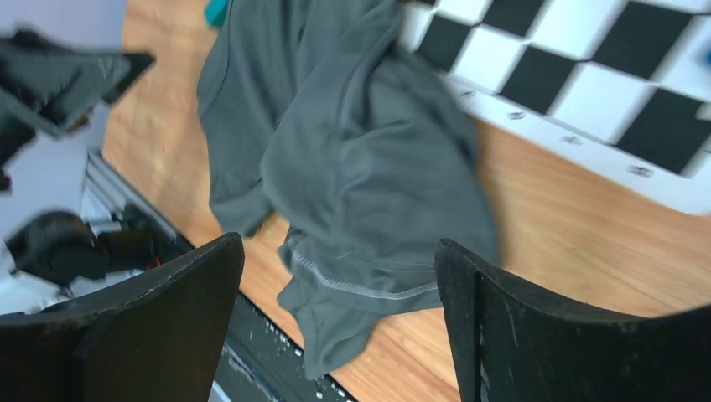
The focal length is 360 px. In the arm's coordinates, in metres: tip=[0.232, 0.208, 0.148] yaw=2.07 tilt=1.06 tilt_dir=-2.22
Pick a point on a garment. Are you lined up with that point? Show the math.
Garment: pixel (339, 131)
Going straight down, the gripper lands at: (454, 230)
Offset right in the picture ≈ -0.069 m
Offset up in the picture ≈ 0.073 m
Picture right, in the arm's axes = (cos(yaw), sin(yaw)) = (cos(2.07), sin(2.07)) = (-0.479, 0.878)
Picture up, in the arm's axes = (-sin(yaw), cos(yaw)) = (-0.878, -0.479)
Move = offset right × picture right + offset up × picture up = -0.069 × (-0.479, 0.878) + 0.073 × (-0.878, -0.479) = (-0.031, -0.096) m
New position = tip + move = (0.232, 0.208) + (-0.031, -0.096) = (0.201, 0.112) m
Distance to move = √((-0.031)² + (-0.096)²) = 0.101 m
Lined up (within 0.02 m)? 0.101 ≥ 0.02, so no
